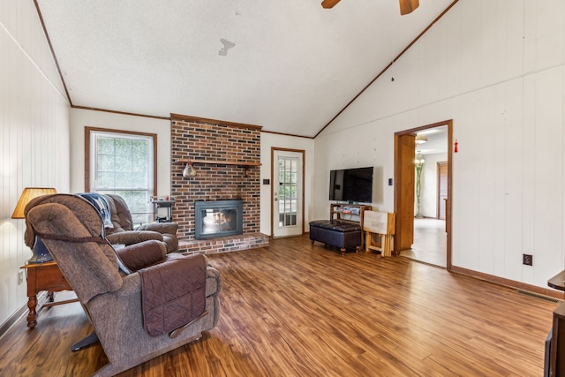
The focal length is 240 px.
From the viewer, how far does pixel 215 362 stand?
165cm

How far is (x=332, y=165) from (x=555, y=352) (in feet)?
16.3

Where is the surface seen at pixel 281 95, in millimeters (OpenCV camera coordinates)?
(-25, -1750, 4613)

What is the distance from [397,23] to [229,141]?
3494 millimetres

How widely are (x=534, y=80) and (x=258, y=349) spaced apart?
3977 mm

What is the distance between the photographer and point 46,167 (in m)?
2.79

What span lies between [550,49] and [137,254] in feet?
15.1

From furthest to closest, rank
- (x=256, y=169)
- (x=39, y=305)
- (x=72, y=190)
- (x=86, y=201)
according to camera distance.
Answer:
(x=256, y=169) → (x=72, y=190) → (x=39, y=305) → (x=86, y=201)

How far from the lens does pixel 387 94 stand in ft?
14.6

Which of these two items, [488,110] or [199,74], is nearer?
[488,110]

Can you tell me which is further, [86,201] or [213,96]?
[213,96]

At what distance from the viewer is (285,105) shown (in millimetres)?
4891

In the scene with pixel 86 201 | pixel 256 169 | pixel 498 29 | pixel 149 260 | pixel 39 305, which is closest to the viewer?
pixel 86 201

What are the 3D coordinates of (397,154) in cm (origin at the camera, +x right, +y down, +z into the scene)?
(202, -59, 428)

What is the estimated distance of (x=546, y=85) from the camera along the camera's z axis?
2.68 metres

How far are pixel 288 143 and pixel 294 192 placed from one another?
1207 millimetres

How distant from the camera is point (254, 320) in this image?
218 centimetres

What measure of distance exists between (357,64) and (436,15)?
4.03 ft

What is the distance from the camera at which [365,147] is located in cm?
485

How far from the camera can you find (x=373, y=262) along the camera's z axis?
3.90 metres

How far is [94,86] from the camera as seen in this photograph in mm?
3633

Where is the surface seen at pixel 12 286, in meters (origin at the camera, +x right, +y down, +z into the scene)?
(-2.30, 0.84, 2.09)

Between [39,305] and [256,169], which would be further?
[256,169]
